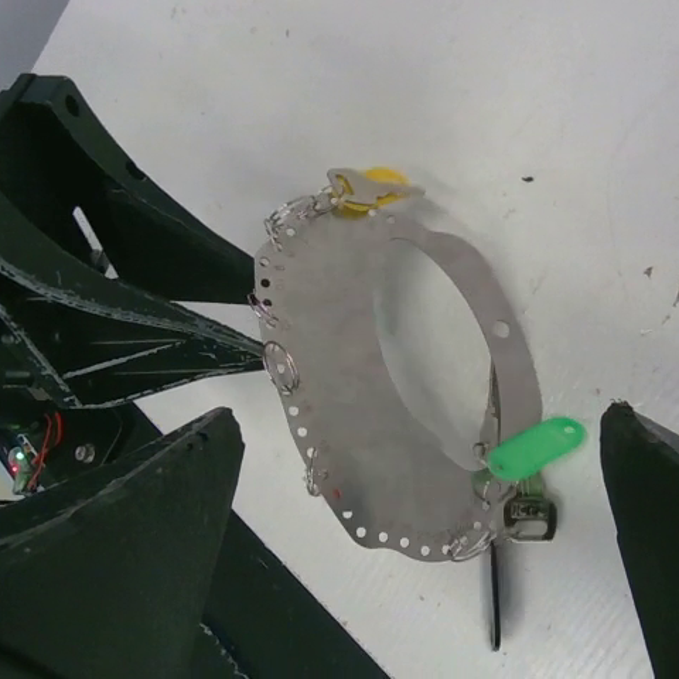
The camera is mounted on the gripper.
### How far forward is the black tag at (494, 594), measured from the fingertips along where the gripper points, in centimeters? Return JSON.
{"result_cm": 0.8}

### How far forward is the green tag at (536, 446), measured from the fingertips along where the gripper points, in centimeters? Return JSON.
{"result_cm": 6.0}

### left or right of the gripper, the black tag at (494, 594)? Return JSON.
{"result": "right"}

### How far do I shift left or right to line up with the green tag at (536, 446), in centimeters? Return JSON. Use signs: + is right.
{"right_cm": 5.2}

